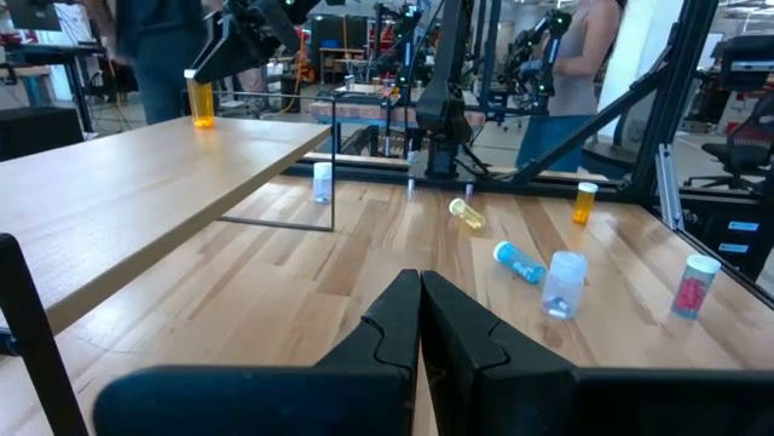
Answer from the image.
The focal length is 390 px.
The blue bottle @ x=509, y=254 sits forty-eight centimetres from the camera.
Relative to the gripper, the blue bottle @ x=509, y=254 is on the right.
Relative to my fingers, the white cap @ x=699, y=262 is on my right.
